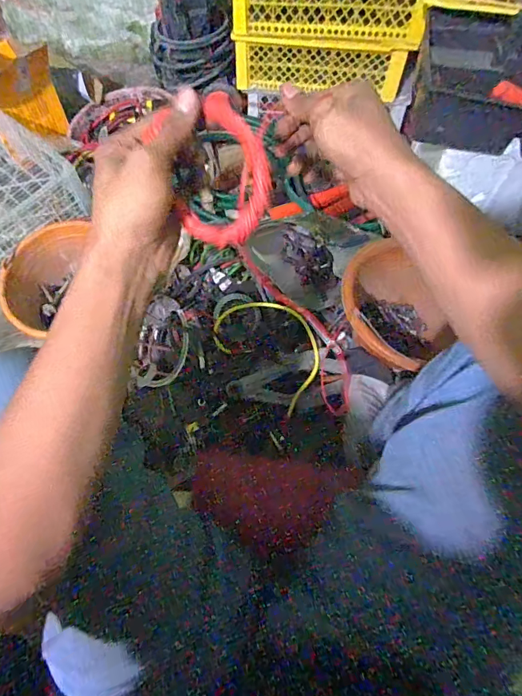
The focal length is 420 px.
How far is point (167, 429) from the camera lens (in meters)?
0.81

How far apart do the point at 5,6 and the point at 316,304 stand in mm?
1350

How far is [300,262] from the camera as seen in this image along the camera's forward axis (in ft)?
2.82

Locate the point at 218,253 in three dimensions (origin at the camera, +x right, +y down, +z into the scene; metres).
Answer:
(-0.100, -0.215, 0.942)

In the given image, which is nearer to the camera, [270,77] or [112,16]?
[270,77]

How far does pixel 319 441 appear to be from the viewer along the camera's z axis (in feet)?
2.58

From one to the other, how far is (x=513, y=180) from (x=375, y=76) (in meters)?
0.41

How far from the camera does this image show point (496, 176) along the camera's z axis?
0.85 m

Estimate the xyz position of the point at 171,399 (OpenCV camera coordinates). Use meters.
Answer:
(-0.181, 0.101, 0.835)

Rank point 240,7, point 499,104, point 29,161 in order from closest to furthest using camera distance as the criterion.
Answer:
point 499,104, point 240,7, point 29,161

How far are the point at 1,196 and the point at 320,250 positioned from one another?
2.758 ft

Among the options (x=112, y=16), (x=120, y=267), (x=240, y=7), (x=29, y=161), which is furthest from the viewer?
(x=112, y=16)

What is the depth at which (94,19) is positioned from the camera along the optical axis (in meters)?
1.23

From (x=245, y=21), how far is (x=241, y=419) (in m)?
0.88

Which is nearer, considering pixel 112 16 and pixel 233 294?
pixel 233 294

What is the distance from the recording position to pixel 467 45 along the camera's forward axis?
0.77 meters

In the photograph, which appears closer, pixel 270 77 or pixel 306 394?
pixel 306 394

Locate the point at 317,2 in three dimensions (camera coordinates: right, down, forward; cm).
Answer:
(11.7, -73.8, 87.6)

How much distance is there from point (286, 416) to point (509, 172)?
641mm

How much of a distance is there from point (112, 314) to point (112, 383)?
5.1cm

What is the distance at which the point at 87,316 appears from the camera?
0.27 metres

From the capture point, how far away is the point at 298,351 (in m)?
0.83

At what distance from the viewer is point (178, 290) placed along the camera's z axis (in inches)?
36.58
